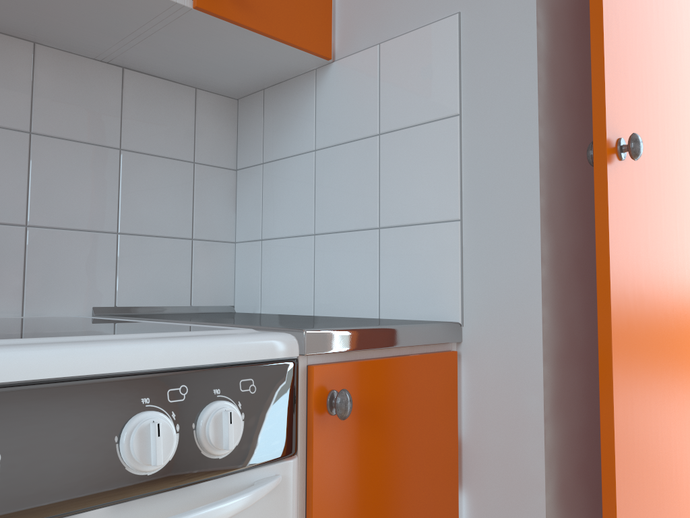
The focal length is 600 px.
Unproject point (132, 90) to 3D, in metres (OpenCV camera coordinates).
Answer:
(-0.44, -0.36, 1.34)

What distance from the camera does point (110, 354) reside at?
23.5 inches

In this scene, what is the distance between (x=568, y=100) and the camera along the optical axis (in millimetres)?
1029

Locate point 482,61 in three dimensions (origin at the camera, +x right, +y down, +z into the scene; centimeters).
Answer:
(27, -33, 103)

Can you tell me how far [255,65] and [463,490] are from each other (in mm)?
954

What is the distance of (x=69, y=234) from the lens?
1.23m

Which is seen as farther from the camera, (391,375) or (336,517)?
(391,375)

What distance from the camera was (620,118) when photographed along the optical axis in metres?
0.89

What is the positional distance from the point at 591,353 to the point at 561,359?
118mm

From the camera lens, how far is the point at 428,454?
3.10 feet

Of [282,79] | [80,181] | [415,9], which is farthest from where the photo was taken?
[282,79]

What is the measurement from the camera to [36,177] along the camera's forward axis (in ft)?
3.91

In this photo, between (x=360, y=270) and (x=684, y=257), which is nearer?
(x=684, y=257)

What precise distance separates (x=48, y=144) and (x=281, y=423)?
818 mm

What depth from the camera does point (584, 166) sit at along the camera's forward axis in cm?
106

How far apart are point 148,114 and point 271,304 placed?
0.52m

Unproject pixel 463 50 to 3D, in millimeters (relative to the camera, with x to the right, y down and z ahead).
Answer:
(241, -356, 1058)

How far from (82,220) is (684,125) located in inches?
45.9

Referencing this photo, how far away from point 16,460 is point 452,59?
91 centimetres

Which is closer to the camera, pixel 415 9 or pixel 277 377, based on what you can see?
pixel 277 377

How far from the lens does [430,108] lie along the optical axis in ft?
3.60

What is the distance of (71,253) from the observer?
1234 millimetres

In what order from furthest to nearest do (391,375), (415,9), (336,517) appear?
(415,9) → (391,375) → (336,517)
